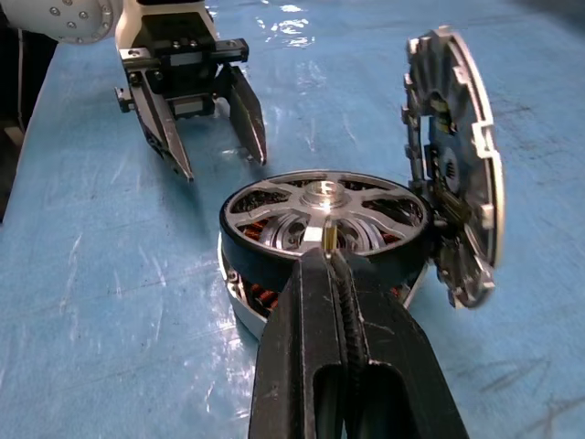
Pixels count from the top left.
From where the camera stands, is the spot at column 147, row 349 or the lid near column 455, row 210 closer?
the lid near column 455, row 210
How far are the spot at column 409, row 291 and the lid near column 455, row 210 from each other?
0.040 m
How much distance separates the camera from the spot at column 326, row 322?
0.066 m
what is distance of the spot at column 409, row 291 to the camera
0.146 m
Please tell me the depth of the spot at column 295, row 133 as seen from the camera.
0.266 m
In this picture, how far from the camera is the spot at column 248, row 215?
0.137 m
What's the distance from my viewpoint to the spot at column 316, row 147?
0.255 m
Distance of the spot at column 248, row 215 relative to the spot at column 147, row 349?
0.080 m
